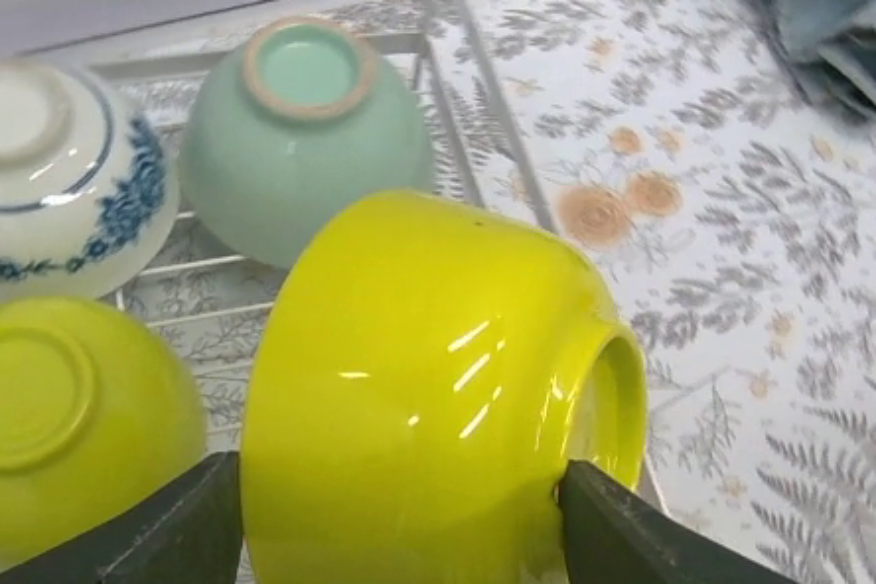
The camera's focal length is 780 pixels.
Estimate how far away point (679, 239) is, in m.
0.430
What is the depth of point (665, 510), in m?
0.370
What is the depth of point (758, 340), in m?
0.413
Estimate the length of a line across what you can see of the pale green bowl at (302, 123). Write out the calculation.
Physical span ≈ 10.9 cm
Opposite edges: (184, 196), (403, 79)
Span in the image = sqrt((403 - 184)^2 + (196 - 79)^2) = 248 px
